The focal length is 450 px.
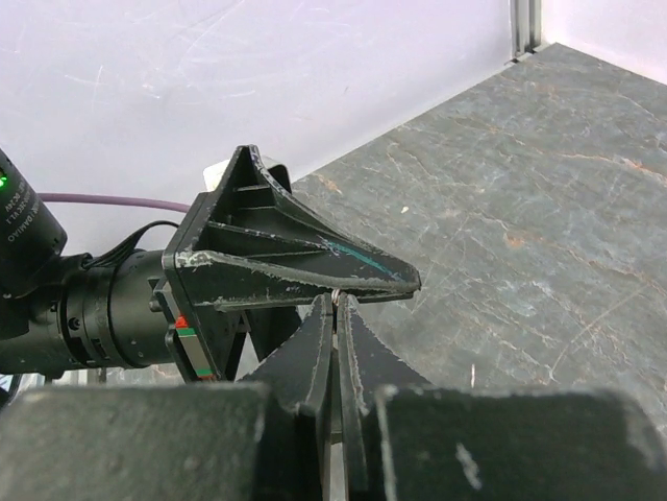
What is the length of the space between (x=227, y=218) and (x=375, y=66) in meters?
0.509

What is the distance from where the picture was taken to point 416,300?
0.422 m

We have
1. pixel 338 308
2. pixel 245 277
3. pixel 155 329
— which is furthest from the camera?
pixel 155 329

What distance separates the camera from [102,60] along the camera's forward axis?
1.637 ft

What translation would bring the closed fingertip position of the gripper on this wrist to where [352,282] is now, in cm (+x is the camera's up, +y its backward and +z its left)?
(0.7, -0.7, -0.5)

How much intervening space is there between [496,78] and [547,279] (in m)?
0.342

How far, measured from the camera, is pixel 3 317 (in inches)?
7.61

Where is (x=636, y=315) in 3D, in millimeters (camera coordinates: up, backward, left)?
(-51, -346, -237)

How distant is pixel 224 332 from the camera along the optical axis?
0.188 m

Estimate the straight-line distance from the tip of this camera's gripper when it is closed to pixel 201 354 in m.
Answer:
0.063

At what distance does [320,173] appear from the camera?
601 mm

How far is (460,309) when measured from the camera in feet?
1.314

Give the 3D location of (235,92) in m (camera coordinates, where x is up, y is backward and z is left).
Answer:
(0.202, -0.576, 0.125)

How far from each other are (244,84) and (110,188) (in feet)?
0.726

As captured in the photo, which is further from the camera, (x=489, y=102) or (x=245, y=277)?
(x=489, y=102)

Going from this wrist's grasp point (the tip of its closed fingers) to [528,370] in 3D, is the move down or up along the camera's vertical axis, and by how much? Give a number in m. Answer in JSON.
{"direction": "down", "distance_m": 0.075}

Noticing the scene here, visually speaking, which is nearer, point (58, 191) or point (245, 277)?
point (245, 277)

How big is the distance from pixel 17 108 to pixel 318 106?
14.05 inches

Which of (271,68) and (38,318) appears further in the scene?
(271,68)

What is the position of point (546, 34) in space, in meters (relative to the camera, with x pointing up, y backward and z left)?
(0.314, -0.646, -0.311)

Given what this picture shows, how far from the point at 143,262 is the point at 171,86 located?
1.329 ft

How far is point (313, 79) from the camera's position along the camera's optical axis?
605mm

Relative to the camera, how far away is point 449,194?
497 mm

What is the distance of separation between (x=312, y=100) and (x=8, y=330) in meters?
0.503

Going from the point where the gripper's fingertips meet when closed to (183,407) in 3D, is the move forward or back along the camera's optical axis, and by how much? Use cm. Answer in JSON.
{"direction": "back", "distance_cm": 11.6}

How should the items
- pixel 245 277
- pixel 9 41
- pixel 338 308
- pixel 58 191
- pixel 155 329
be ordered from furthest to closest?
1. pixel 58 191
2. pixel 9 41
3. pixel 155 329
4. pixel 245 277
5. pixel 338 308

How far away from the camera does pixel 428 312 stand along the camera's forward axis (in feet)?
1.340
